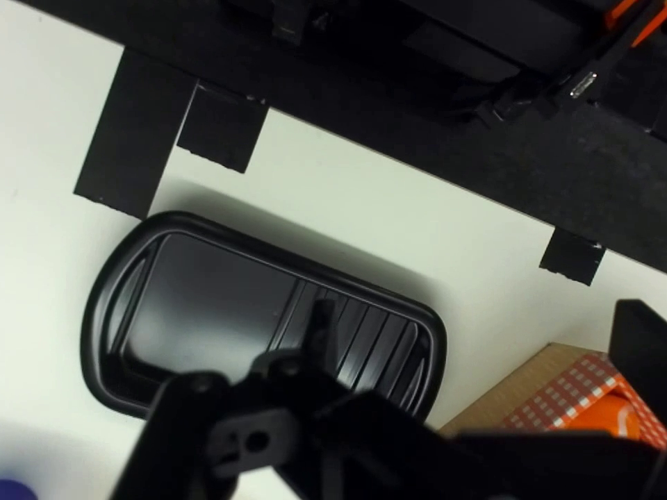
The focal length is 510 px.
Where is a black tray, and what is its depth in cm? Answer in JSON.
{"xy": [203, 297], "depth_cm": 37.9}
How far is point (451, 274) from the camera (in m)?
0.404
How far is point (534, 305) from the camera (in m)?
0.420
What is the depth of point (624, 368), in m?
0.151
